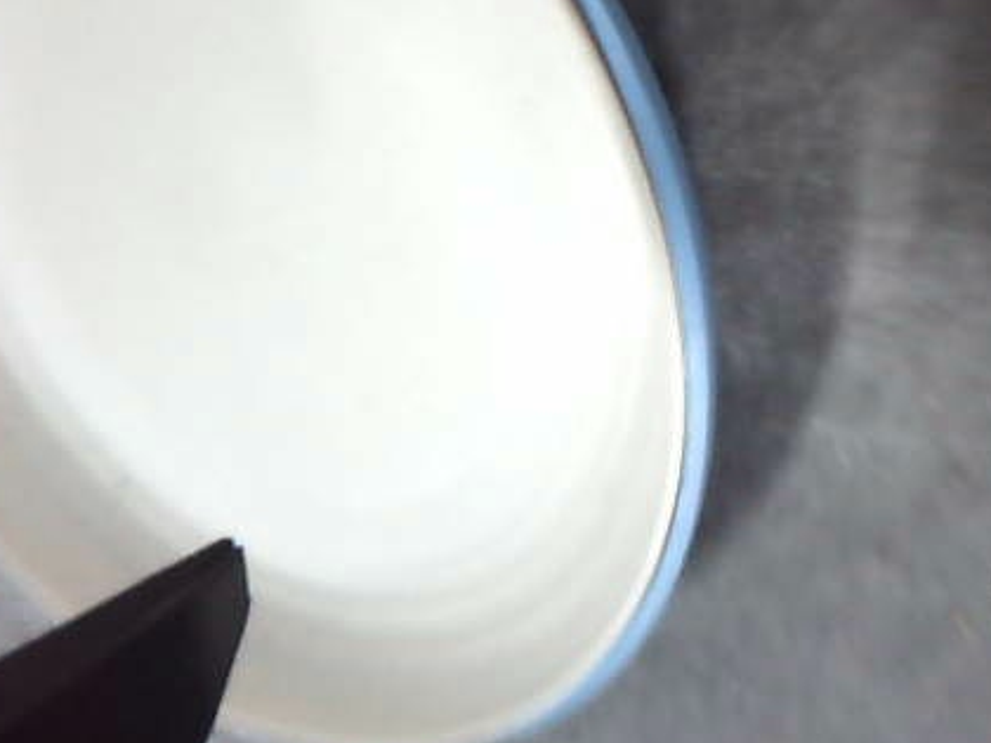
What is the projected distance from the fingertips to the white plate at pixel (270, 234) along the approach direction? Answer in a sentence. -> Measured along the approach axis, the fingertips are short of the white plate at pixel (270, 234) by 91mm.
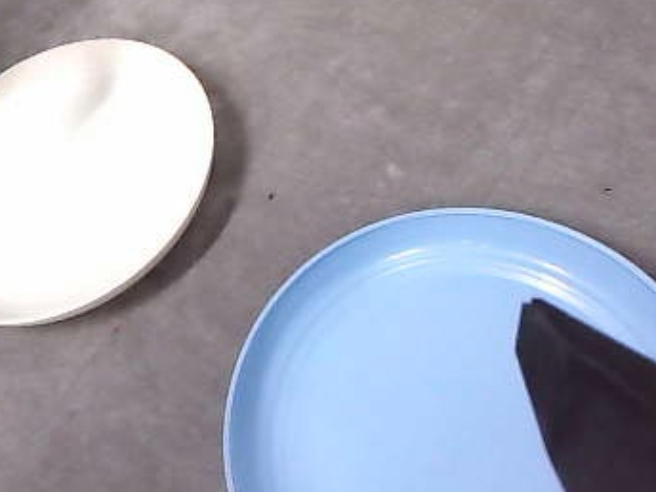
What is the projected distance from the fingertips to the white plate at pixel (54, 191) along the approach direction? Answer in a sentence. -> Measured along the approach axis, the fingertips are short of the white plate at pixel (54, 191) by 368mm.
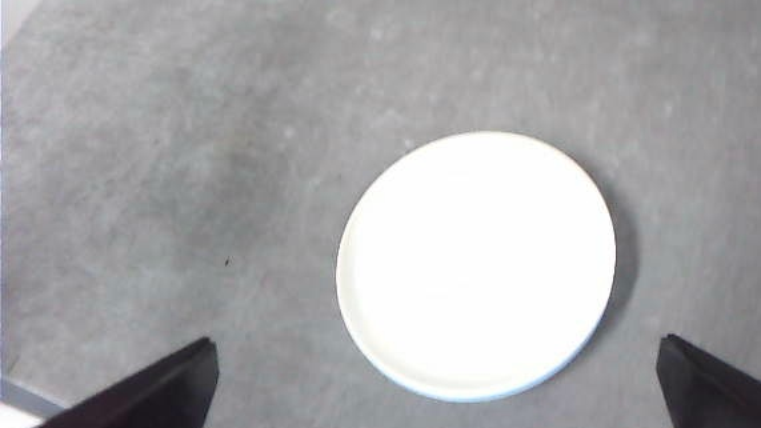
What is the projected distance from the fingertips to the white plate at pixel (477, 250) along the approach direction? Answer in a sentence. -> Measured along the approach axis, the fingertips are short of the white plate at pixel (477, 250) by 313mm.
